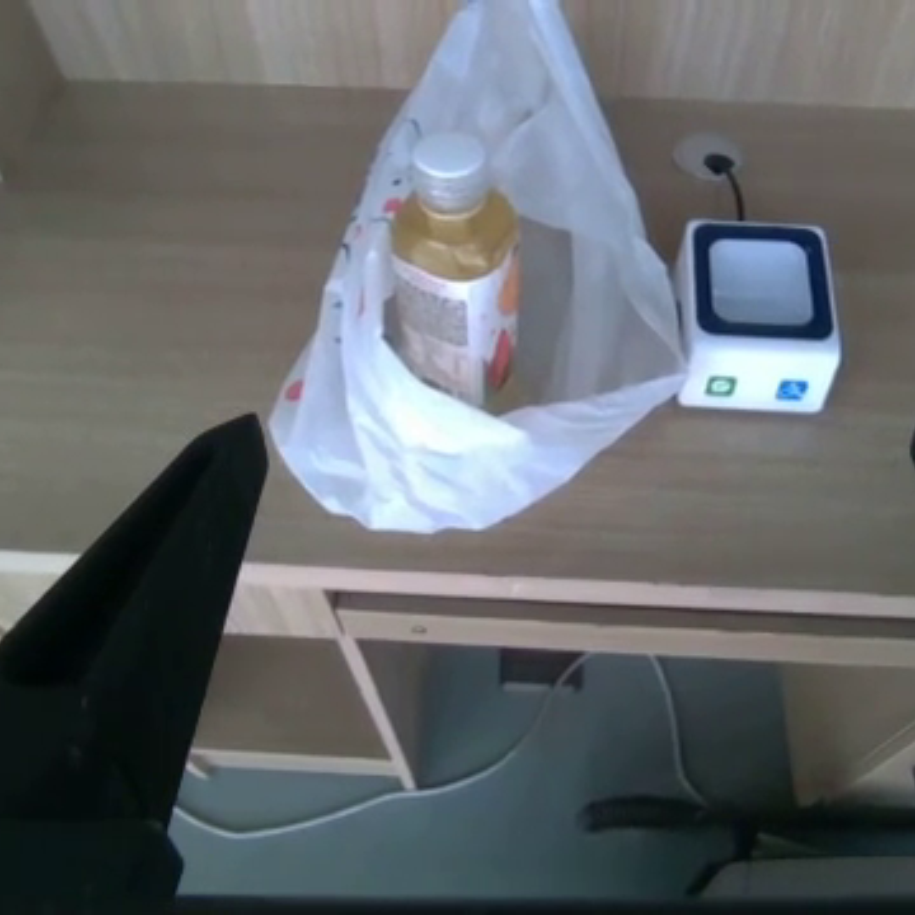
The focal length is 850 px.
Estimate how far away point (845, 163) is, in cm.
66.4
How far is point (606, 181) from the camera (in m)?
0.545
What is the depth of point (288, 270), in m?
0.597
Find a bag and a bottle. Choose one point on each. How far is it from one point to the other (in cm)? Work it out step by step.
Bag: pixel (410, 461), depth ~ 41.7 cm
Bottle: pixel (453, 232), depth ~ 41.1 cm
Offset in the image plane ~ 11.3 cm
Depth offset = 41.7 - 41.1 = 0.6 cm
Straight-line distance = sqrt(offset in the image plane**2 + depth offset**2) = sqrt(11.3**2 + 0.6**2) = 11.3 cm
